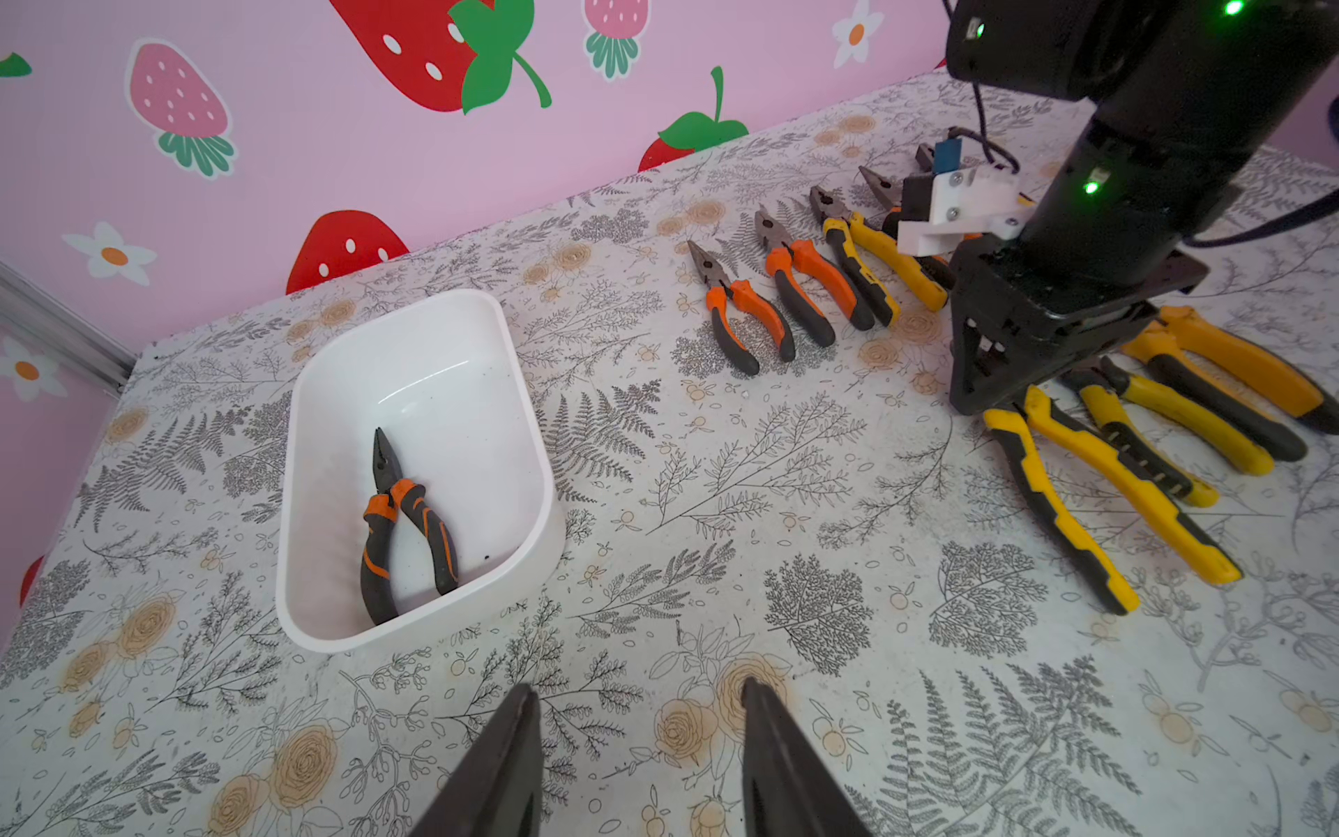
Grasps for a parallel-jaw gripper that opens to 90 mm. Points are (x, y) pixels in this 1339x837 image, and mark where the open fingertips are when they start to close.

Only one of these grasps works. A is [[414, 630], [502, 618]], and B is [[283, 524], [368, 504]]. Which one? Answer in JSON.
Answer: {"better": "B", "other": "too_narrow"}

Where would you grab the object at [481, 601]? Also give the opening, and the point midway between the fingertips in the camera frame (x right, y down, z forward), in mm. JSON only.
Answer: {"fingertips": [[507, 412], [559, 379]], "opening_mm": 42, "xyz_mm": [-84, -25, 330]}

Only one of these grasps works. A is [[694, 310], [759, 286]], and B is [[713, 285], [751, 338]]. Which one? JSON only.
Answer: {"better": "A", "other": "finger_hits_object"}

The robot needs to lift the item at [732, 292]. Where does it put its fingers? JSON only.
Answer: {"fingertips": [[696, 315], [762, 290]]}

